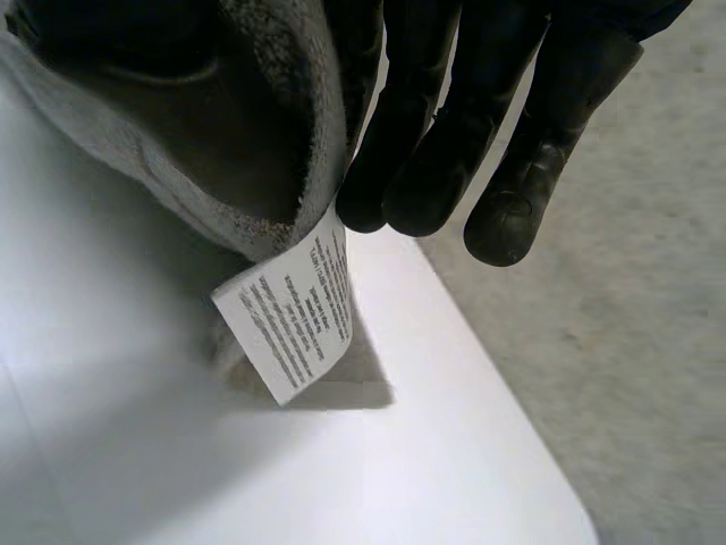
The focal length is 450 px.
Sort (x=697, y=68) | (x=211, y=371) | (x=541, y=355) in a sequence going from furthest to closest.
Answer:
(x=541, y=355)
(x=697, y=68)
(x=211, y=371)

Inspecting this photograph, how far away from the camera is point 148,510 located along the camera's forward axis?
20.5cm

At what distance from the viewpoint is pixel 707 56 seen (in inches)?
19.29

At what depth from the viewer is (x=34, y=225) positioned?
0.247 meters

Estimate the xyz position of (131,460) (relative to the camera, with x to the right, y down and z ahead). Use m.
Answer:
(-0.109, 0.092, 0.213)

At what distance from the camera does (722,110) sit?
0.487 metres

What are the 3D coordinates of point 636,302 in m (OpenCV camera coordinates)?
(0.341, 0.042, 0.544)

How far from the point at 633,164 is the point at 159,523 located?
58.8cm

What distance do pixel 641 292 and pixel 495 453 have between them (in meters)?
0.267

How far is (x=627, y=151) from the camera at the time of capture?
0.534 meters

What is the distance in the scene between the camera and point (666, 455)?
54.3 cm

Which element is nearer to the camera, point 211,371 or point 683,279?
point 211,371

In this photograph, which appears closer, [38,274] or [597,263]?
[38,274]

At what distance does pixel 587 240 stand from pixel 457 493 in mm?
357

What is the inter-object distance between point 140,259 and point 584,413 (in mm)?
565

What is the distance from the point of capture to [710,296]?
507mm

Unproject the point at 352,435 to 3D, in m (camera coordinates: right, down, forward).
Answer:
(-0.005, 0.122, 0.328)

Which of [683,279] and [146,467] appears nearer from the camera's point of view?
[146,467]

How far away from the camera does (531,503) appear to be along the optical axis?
0.480 m

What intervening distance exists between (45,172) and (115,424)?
0.539 ft

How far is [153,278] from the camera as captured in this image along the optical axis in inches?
11.15

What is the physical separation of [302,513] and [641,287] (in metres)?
0.484

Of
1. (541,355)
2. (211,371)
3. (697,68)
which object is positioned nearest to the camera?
(211,371)
